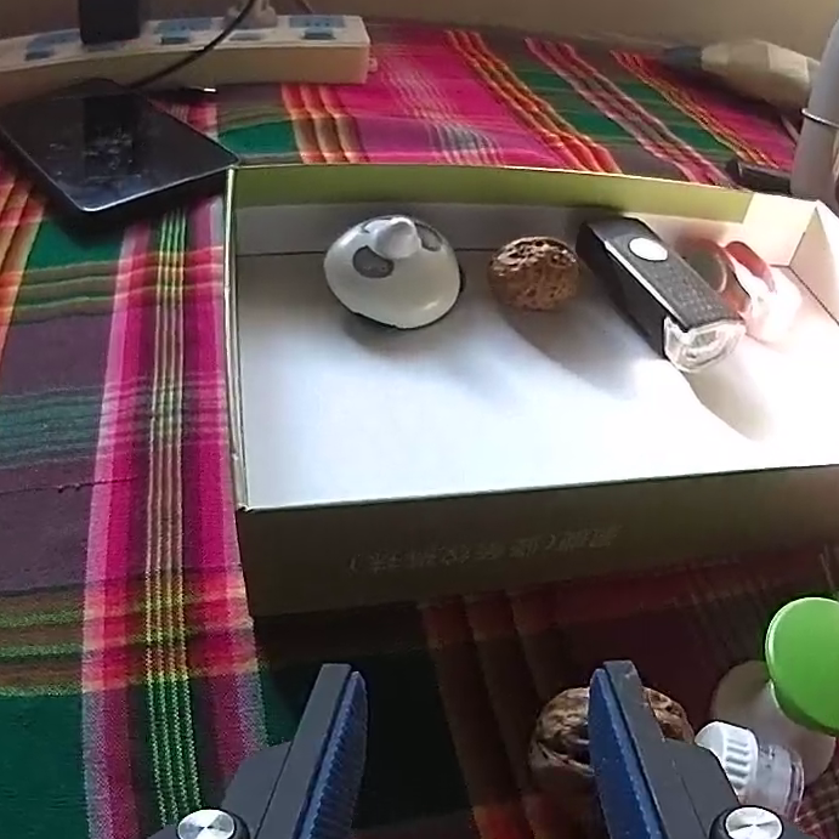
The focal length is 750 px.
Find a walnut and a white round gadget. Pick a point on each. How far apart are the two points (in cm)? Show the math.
Walnut: pixel (533, 273), depth ≈ 22.5 cm
White round gadget: pixel (391, 268), depth ≈ 21.8 cm
Gap across the image ≈ 4.3 cm
Depth gap = 22.5 − 21.8 = 0.7 cm
Total distance = √(gap across the image² + depth gap²) = √(4.3² + 0.7²) = 4.4 cm
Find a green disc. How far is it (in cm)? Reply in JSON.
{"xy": [829, 663], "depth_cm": 13.8}
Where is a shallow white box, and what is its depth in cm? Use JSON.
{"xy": [486, 449], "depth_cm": 19.9}
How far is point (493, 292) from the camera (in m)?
0.236
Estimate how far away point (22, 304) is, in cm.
21.0
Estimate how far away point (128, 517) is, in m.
0.167
